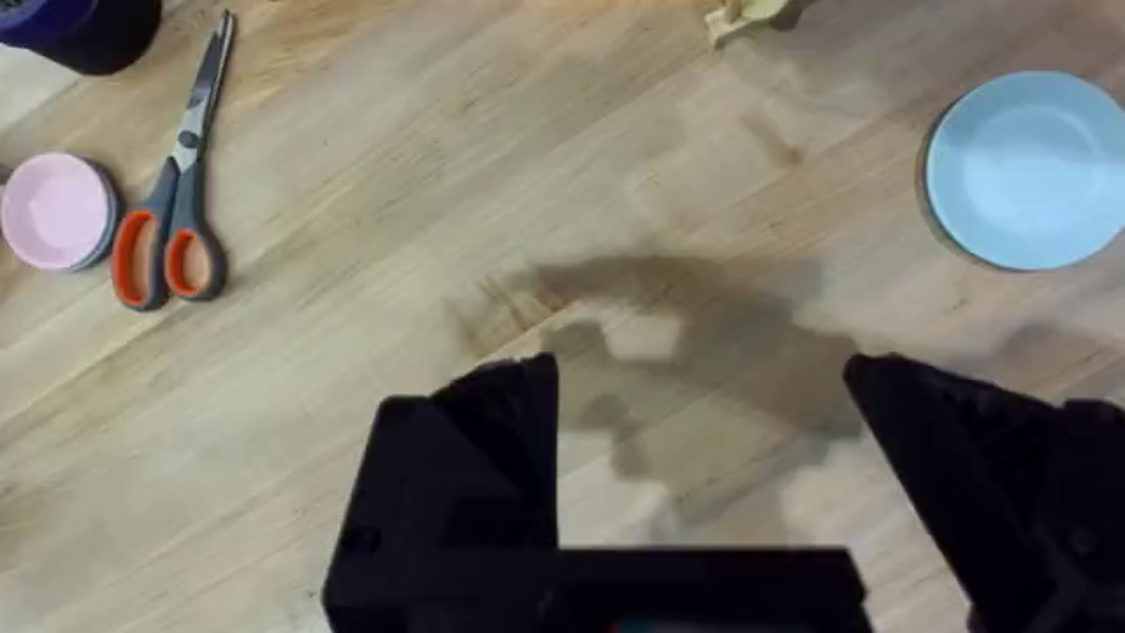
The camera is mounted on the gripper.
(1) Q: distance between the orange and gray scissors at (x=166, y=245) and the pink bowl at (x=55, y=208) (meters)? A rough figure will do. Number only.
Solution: 0.09
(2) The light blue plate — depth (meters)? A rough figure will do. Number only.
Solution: 0.37
